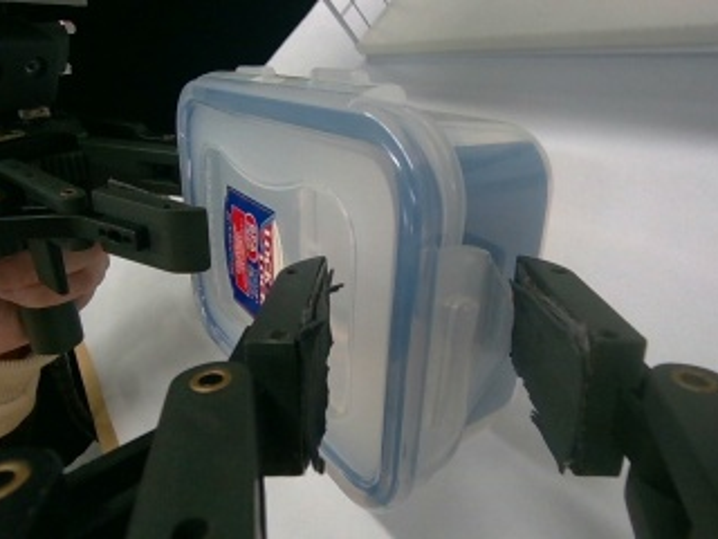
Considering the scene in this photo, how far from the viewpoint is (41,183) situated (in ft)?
0.56

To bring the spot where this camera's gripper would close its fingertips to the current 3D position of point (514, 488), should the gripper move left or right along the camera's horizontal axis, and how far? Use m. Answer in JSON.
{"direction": "right", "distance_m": 0.038}

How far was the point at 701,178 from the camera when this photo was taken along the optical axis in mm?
172

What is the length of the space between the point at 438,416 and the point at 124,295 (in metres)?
0.38

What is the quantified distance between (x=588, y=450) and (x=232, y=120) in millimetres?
131

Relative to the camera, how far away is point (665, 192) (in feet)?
0.59

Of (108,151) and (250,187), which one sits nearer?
(250,187)

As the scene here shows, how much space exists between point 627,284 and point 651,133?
0.07m

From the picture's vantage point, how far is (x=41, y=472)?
0.05 metres

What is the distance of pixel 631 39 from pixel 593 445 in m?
0.21

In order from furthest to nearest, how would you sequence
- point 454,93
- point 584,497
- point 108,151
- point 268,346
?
point 454,93 > point 108,151 > point 584,497 > point 268,346

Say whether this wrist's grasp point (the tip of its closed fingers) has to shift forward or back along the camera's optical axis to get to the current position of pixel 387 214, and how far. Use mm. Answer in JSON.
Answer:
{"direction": "back", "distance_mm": 26}

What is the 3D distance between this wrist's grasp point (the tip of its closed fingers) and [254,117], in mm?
67

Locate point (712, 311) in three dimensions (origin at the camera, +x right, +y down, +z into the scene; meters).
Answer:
(0.112, 0.013, 0.149)

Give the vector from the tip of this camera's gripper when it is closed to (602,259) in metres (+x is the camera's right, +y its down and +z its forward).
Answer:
(0.078, -0.010, 0.068)

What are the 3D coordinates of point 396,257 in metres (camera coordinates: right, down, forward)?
(0.007, -0.002, 0.085)

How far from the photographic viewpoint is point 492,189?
0.314ft

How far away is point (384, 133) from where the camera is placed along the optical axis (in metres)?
0.08

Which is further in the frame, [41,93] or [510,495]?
[41,93]

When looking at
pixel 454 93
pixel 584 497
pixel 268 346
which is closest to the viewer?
pixel 268 346

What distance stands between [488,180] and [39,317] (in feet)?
0.79

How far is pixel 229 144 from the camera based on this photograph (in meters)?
0.16

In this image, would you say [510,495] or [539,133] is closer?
[510,495]

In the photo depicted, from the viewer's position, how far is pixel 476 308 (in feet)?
0.30

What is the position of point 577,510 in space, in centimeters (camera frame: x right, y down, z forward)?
(6.6, 7.3, 14.4)

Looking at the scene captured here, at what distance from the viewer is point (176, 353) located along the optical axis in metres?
0.33

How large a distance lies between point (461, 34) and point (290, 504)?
27.2 centimetres
